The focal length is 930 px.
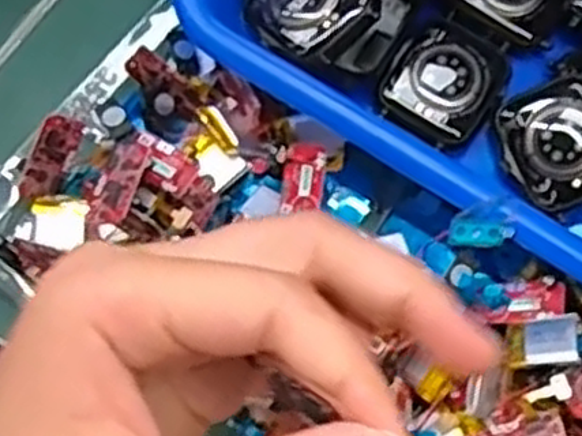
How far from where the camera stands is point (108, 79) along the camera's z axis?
1.057 ft

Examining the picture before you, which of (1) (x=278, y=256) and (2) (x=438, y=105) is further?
(2) (x=438, y=105)

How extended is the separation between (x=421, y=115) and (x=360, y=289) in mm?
122

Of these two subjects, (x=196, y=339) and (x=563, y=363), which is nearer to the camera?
(x=196, y=339)

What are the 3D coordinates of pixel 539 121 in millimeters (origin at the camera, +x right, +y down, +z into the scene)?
(81, -31, 297)

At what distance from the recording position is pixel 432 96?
30.7 cm

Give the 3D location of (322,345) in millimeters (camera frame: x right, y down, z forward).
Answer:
(6, 24, 176)

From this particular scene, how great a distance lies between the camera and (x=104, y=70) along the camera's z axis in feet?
1.049

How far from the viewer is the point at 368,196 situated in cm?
31.4

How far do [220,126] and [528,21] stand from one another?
0.113m

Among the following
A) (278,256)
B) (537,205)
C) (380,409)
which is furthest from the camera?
(537,205)

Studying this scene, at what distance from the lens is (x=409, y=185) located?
30.9 cm

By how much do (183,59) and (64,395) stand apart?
0.550 ft

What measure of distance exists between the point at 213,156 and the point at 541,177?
108 millimetres

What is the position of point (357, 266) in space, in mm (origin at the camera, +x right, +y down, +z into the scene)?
(14, 10, 198)

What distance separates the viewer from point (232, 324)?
0.180 meters

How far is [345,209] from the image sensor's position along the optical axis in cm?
31.9

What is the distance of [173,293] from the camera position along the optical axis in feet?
0.595

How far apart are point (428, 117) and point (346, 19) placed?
0.042 metres

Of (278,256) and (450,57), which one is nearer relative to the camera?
(278,256)

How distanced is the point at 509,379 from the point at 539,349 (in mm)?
12

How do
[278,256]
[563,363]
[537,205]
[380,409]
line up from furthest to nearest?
[537,205]
[563,363]
[278,256]
[380,409]

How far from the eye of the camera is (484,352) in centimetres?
18.8
